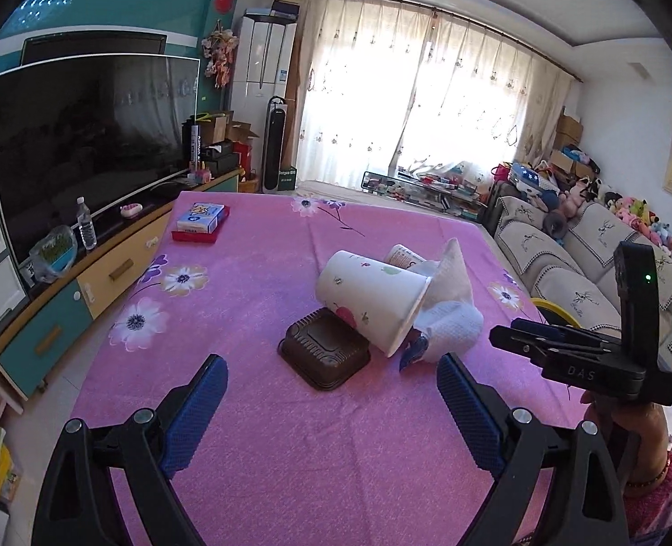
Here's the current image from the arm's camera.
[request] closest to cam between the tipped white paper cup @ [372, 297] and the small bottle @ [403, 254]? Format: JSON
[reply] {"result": "tipped white paper cup"}
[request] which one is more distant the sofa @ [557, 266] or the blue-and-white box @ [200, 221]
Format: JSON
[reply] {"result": "sofa"}
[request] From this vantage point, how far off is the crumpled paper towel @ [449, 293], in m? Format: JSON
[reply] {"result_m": 0.288}
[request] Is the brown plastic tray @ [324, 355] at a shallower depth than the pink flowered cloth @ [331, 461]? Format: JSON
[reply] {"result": false}
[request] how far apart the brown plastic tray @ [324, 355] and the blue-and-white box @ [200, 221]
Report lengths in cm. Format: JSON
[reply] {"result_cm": 27.4}
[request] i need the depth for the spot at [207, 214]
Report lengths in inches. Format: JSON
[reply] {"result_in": 15.0}
